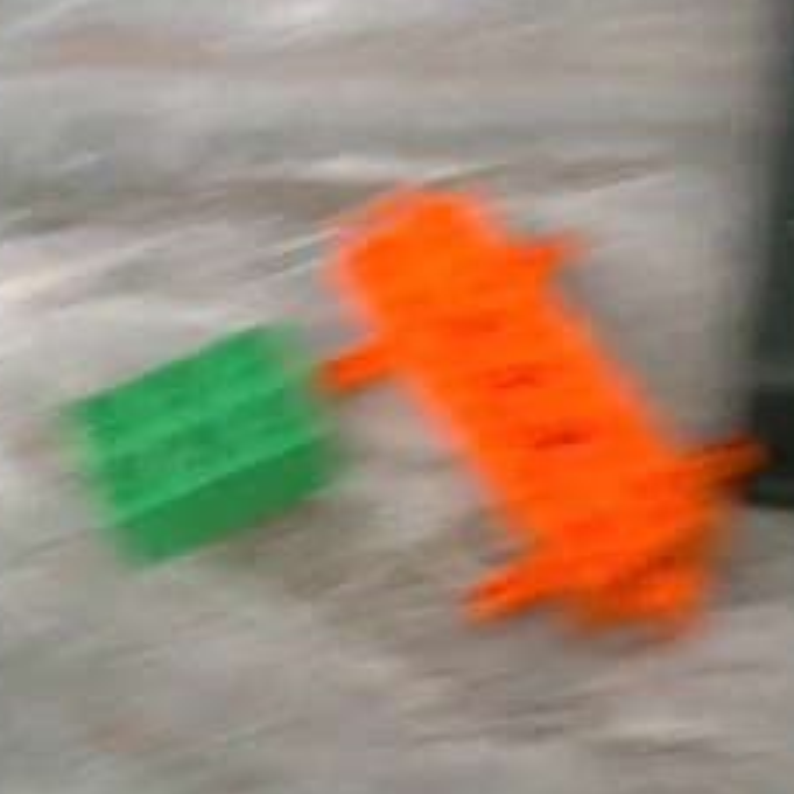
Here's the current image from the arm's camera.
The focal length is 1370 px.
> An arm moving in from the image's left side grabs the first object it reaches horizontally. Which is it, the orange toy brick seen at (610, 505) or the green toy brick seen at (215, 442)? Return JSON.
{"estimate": "the green toy brick"}
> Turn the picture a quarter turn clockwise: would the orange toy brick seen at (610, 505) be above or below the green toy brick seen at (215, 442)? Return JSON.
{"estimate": "below"}
